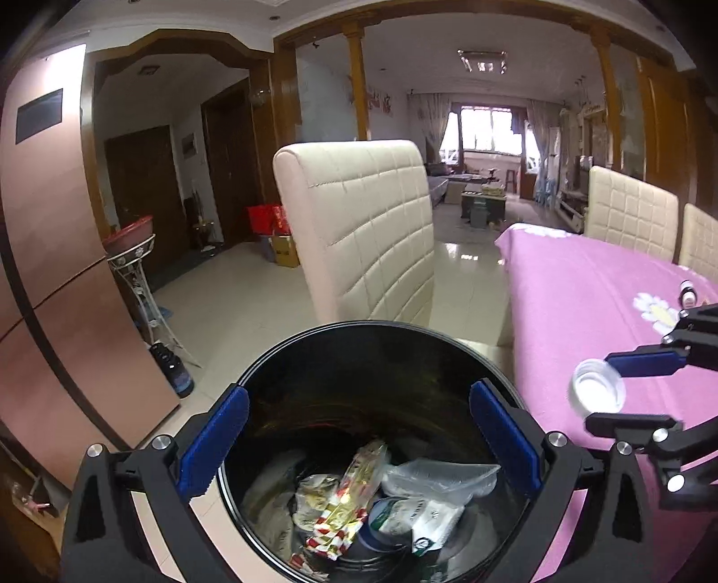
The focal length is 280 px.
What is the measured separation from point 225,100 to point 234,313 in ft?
8.189

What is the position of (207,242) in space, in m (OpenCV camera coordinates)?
(-2.129, -0.884, 3.387)

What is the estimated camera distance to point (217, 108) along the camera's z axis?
239.3cm

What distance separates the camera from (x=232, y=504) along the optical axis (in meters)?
0.111

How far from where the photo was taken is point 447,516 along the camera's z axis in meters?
0.184

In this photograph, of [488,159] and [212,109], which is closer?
[212,109]

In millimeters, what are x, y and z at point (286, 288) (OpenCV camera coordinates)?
(-580, -143, 2171)

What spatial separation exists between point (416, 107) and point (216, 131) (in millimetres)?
4168

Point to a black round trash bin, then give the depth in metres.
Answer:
(373, 328), 0.244 metres

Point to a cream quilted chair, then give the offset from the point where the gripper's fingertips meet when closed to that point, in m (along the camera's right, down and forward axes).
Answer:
(368, 233), offset (0.014, -0.137, 0.253)

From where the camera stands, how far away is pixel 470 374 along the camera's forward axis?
22.0cm

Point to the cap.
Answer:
[598, 391]

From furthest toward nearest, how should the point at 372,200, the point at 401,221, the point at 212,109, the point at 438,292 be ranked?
the point at 212,109
the point at 438,292
the point at 401,221
the point at 372,200

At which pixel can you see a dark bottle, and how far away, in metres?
(173, 372), 1.135 metres

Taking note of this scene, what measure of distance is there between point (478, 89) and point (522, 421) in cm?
608.6

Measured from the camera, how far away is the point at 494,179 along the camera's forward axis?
11.777 ft

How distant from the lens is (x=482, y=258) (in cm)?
231.1

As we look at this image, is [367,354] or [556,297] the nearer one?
[367,354]

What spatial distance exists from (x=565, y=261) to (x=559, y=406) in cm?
35.3

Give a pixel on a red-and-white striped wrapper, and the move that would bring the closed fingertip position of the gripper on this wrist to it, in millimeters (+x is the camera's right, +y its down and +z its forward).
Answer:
[346, 516], offset (-14, 199, 111)

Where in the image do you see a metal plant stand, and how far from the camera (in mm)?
(130, 251), 961 mm

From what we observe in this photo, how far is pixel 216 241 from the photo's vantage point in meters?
3.398

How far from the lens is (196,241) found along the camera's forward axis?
3.394 meters
